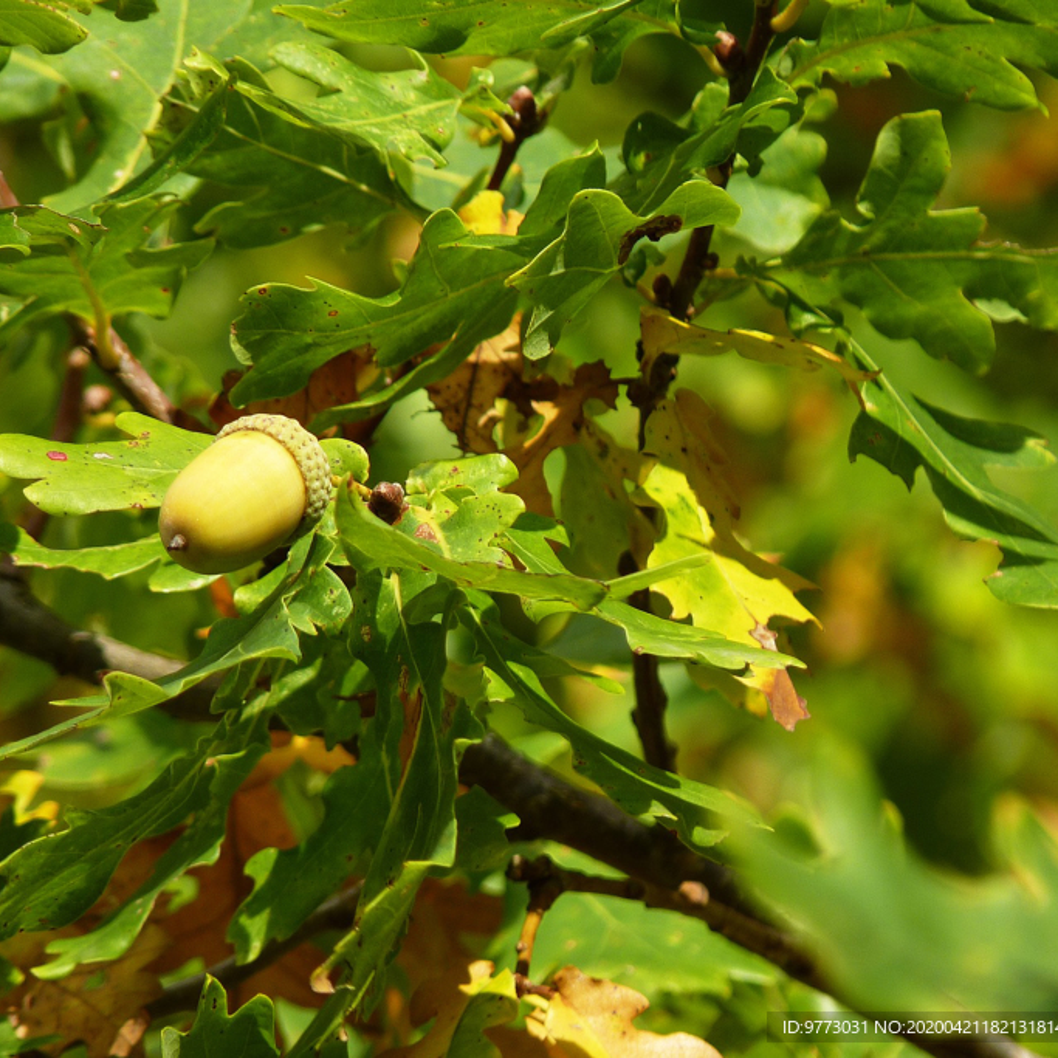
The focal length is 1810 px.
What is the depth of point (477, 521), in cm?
24.4
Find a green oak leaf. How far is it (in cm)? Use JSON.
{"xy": [113, 832], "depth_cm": 25.4}
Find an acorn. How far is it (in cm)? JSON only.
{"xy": [245, 494], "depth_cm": 23.8}
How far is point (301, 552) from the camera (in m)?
0.244
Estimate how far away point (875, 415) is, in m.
0.273
